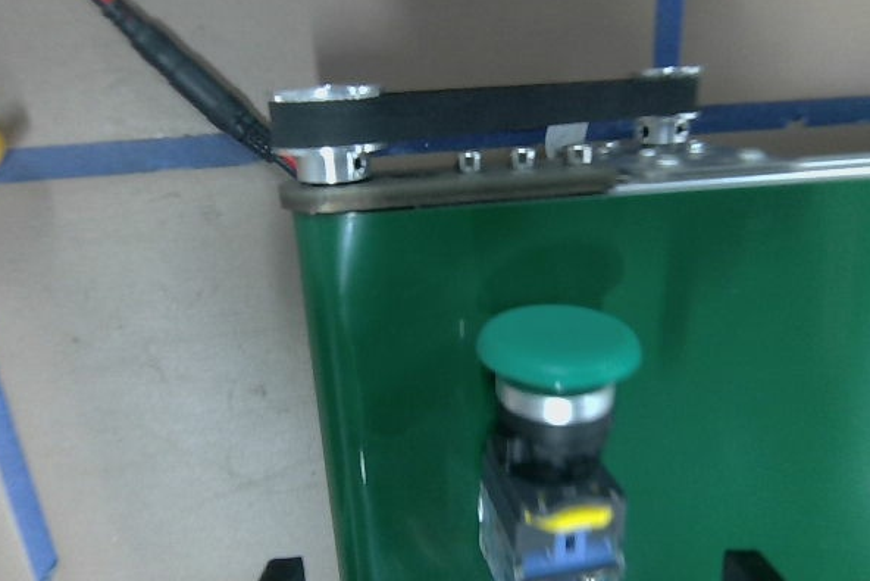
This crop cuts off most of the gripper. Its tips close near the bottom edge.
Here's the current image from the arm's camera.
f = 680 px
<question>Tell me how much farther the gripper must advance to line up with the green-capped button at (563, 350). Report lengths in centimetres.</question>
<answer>1.4 centimetres</answer>
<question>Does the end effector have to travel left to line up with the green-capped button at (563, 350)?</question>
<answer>No</answer>
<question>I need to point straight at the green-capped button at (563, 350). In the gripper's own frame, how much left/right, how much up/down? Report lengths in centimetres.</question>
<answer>1.4 centimetres to the right, 5.0 centimetres up</answer>
